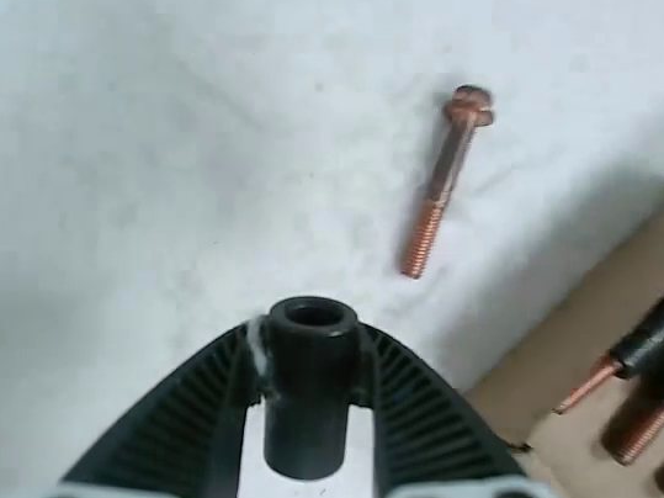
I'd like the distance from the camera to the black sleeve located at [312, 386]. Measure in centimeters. Maybe 11.7 cm.
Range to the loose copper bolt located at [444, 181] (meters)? Its depth is about 0.196 m.
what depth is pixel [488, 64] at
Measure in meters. Close to 0.208 m.
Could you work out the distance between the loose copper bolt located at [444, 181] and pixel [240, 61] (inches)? Somewhere around 3.2 in.
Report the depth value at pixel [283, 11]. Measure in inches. That's 7.5 in.
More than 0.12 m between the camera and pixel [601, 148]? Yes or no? Yes
